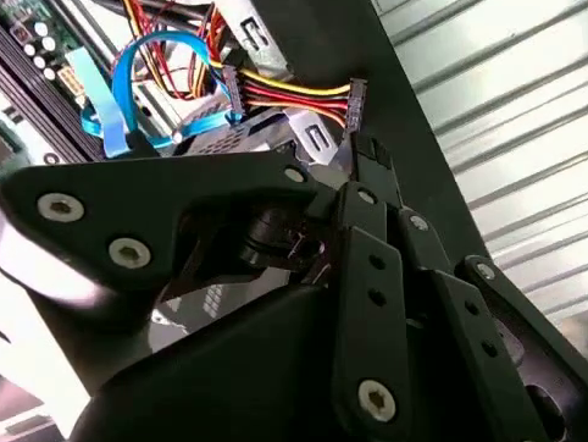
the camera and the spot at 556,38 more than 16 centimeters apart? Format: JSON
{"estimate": true}
